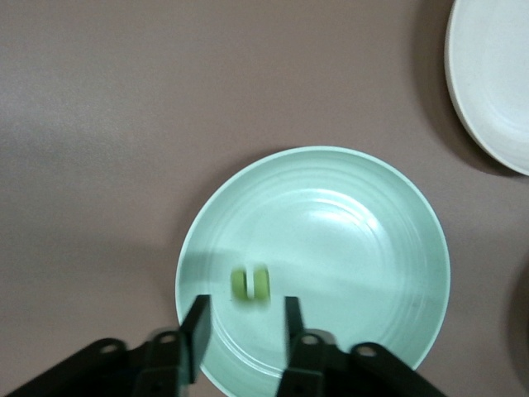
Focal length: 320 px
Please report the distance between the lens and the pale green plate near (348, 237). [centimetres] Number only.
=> 25
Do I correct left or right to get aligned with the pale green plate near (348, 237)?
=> right
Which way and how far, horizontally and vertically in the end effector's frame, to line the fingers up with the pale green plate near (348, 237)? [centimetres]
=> right: 7, then up: 3
